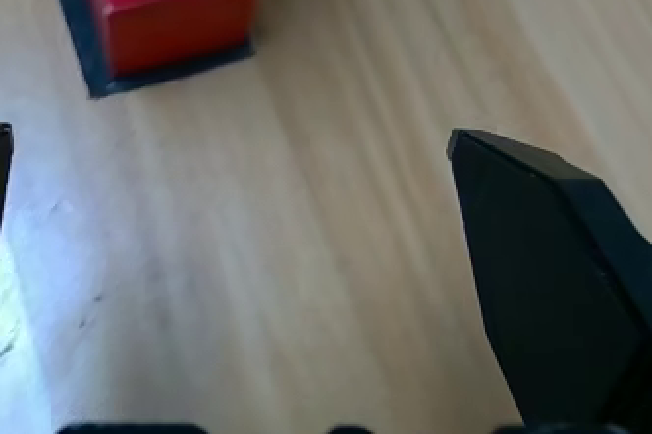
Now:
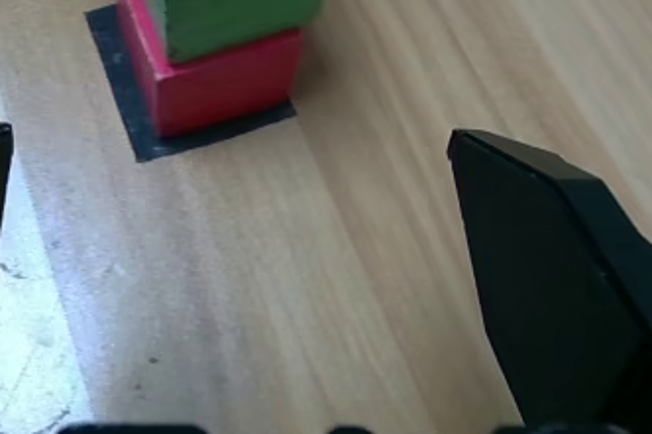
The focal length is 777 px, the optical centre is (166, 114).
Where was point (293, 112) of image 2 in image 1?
[251, 53]
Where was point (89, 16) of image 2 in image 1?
out of view
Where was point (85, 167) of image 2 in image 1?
[36, 103]
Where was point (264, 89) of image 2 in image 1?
[221, 27]
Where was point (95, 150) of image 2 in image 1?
[47, 86]
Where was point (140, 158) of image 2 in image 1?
[93, 94]
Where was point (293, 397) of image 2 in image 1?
[239, 338]
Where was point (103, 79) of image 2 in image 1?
[58, 14]
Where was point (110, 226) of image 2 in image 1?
[60, 164]
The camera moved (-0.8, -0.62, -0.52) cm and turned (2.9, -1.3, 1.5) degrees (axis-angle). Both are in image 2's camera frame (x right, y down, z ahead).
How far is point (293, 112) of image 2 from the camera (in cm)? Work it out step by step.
Same point in image 1: (251, 53)
Lens distortion: small
With the camera's turn undone = (251, 53) rotated by (-2.9, 1.3, -1.5) degrees = (268, 90)
Parallax in x = 268 - 293 = -25 px
Pixels from centre = 268 - 166 = 102 px
Depth = (focal length · move right - pixels from centre · move ahead) / parallax = (777 · (-0.8) - 102 · (-0.52)) / (-25) = (-621.6 - (-53.04)) / (-25) = -568.56 / (-25) = 22.7 cm
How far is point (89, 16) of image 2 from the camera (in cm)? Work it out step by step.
Same point in image 1: out of view, so can't triangulate
Depth ≈ 24.2 cm
